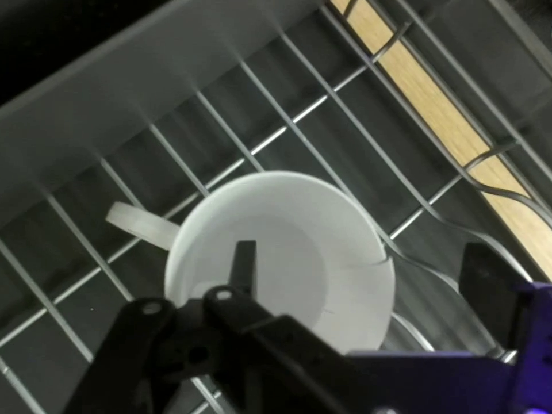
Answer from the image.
Between the surface at (24, 106) and the white mug at (290, 259), which is at greater depth? Answer in JSON. Answer: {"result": "white mug at (290, 259)"}
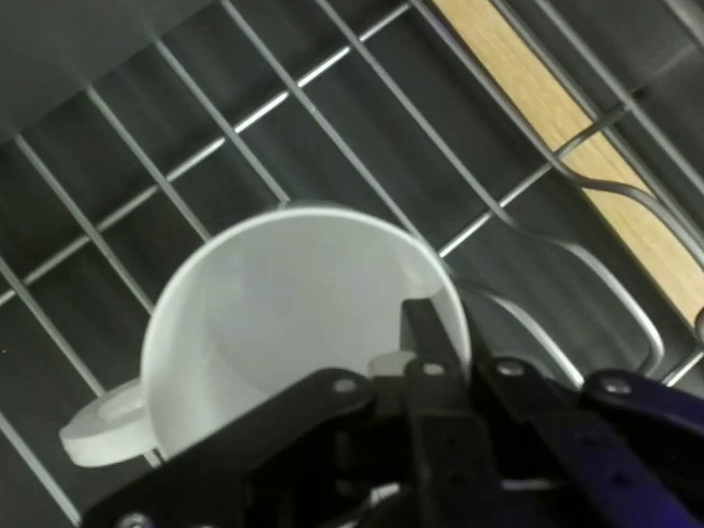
Between the surface at (485, 237) and the white mug at (298, 272), which is at greater depth? Answer in JSON. Answer: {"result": "surface at (485, 237)"}
